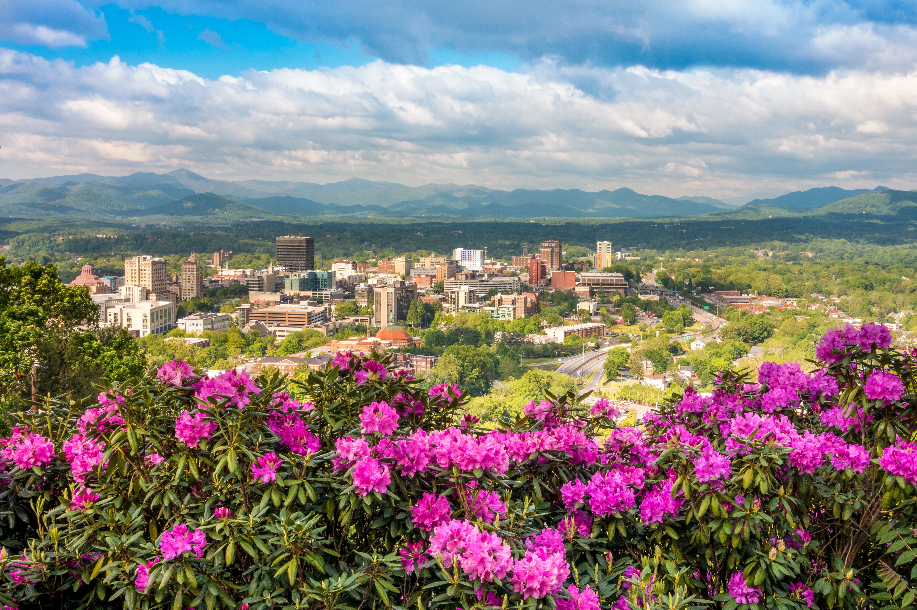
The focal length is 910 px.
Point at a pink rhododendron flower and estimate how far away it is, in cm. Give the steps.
Location: (228, 388)
Opposite edges: (194, 391), (260, 388)
Span in pixels = √((260 − 194)² + (391 − 388)²) = 66 px
Physical span ≈ 20.0 cm
Depth = focal length × physical span ÷ span in pixels = 910 × 20.0 ÷ 66 = 275.8 cm
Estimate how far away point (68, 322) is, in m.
4.132
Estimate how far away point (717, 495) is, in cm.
278.8
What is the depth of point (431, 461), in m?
2.780
